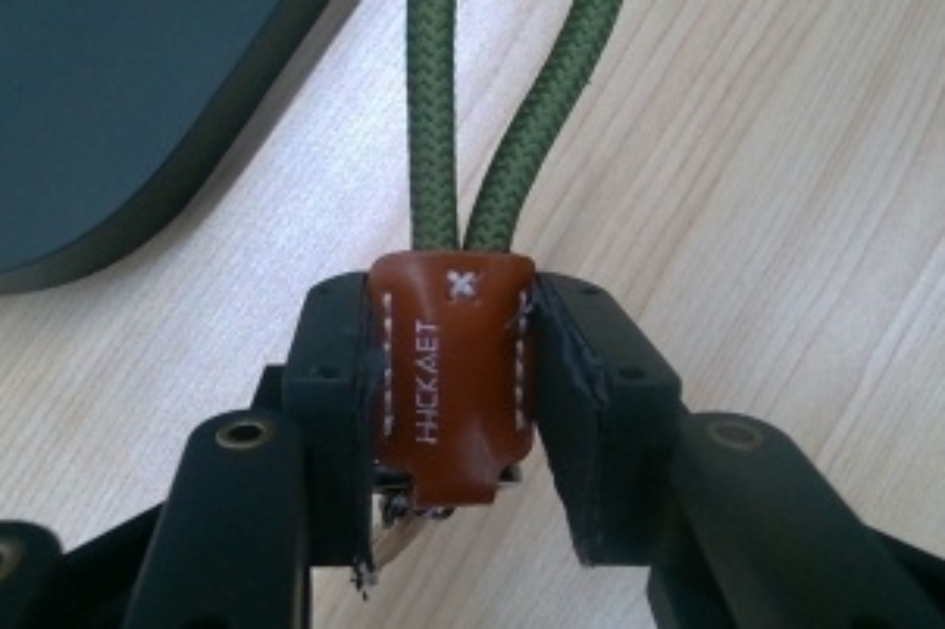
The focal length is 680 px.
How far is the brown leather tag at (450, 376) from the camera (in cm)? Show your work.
Real size ~ 3.6 cm
Edge pixels: (450, 251), (450, 505)
Size in the image = 505 - 251 = 254 px
Depth = focal length * real size / size in the image = 680 * 3.6 / 254 = 9.6 cm
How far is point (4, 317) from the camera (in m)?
0.199
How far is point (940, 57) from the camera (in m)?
0.207
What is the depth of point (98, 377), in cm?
19.8
